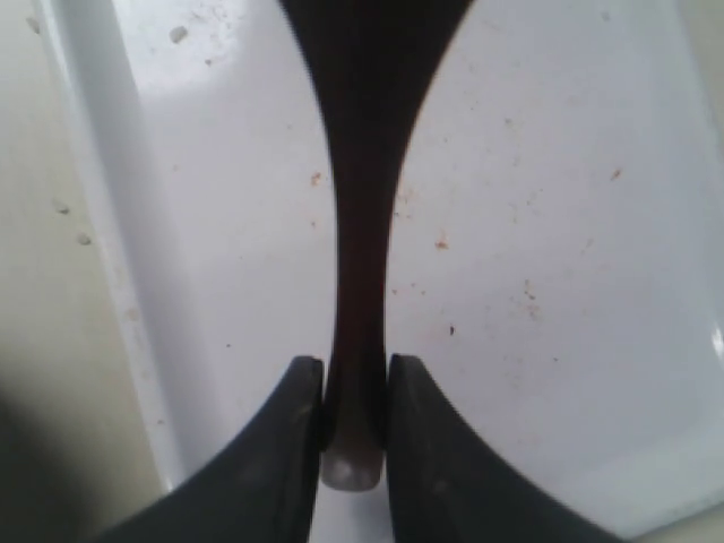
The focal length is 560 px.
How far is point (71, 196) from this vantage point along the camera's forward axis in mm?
161

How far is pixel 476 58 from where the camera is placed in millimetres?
182

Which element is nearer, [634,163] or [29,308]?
[29,308]

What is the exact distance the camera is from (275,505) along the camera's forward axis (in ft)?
0.215

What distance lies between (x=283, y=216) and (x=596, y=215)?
10.1 centimetres

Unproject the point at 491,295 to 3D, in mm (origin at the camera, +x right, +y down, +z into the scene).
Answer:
(41, 15, 176)

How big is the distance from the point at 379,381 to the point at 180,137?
10.3 cm

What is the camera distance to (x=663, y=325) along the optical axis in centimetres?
18.2

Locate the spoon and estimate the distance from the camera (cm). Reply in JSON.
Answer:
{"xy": [361, 283], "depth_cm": 9.0}

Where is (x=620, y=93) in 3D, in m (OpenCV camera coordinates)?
(0.086, -0.052, 0.187)

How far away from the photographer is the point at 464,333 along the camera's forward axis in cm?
17.3

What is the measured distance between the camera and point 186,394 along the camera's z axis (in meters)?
0.159

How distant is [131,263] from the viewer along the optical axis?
0.158 m

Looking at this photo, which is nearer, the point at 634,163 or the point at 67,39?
the point at 67,39

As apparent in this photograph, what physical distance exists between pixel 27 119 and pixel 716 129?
21.6 cm

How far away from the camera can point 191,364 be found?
0.526 feet

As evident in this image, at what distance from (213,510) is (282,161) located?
12.0 centimetres

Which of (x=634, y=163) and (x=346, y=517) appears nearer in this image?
(x=346, y=517)
